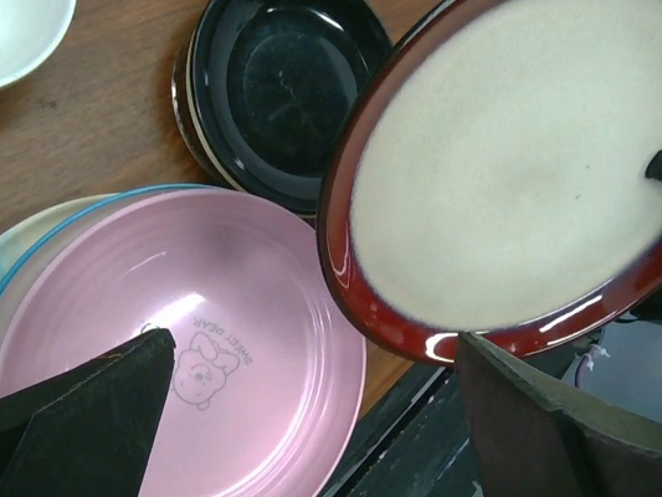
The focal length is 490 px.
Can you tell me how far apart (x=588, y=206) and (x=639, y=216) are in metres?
0.033

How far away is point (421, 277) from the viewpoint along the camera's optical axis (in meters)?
0.233

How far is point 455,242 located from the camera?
228 mm

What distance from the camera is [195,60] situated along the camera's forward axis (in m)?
0.263

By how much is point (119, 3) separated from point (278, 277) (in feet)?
0.578

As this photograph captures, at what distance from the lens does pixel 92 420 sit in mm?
98

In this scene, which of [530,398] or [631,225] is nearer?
[530,398]

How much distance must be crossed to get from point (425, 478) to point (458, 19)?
363mm

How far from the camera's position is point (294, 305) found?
304mm

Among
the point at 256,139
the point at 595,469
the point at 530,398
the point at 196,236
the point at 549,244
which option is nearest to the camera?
the point at 595,469

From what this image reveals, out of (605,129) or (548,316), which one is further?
(548,316)

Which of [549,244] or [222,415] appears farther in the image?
[222,415]

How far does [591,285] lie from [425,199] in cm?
12.5

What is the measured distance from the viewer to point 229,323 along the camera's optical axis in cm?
27.8

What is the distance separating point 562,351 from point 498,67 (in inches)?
17.34

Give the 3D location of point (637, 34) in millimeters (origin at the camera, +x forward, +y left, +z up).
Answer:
(181, -116, 81)

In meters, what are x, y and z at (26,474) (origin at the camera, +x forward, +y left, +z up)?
(0.077, 0.049, -0.036)

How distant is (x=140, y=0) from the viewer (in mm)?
274

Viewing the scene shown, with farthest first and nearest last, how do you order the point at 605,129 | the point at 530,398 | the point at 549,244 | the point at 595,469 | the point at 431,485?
the point at 431,485 → the point at 549,244 → the point at 605,129 → the point at 530,398 → the point at 595,469

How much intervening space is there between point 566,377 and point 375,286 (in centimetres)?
42.1

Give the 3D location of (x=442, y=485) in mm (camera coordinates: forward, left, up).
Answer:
(411, -97, -205)

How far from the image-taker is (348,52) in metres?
0.325

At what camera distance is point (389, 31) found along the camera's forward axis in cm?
39.0
